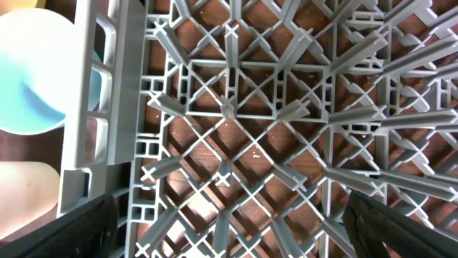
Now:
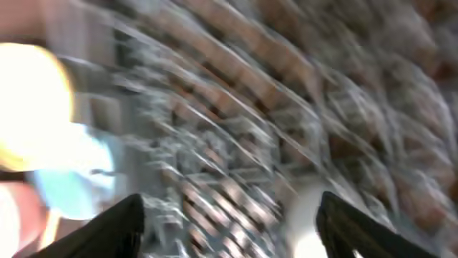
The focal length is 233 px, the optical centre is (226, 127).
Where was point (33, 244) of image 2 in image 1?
out of view
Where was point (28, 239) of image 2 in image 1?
out of view
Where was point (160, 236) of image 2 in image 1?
[130, 177]
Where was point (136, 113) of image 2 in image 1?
[139, 25]
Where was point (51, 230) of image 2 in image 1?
out of view
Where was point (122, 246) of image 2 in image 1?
on the gripper
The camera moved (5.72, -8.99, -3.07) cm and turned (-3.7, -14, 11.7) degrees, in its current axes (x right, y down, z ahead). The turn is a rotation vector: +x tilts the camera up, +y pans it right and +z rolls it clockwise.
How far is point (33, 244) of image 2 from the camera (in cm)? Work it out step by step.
In image 1: out of view, so can't triangulate
Depth ≈ 37.5 cm
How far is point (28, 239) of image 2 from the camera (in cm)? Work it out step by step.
In image 1: out of view, so can't triangulate
Depth ≈ 34.0 cm
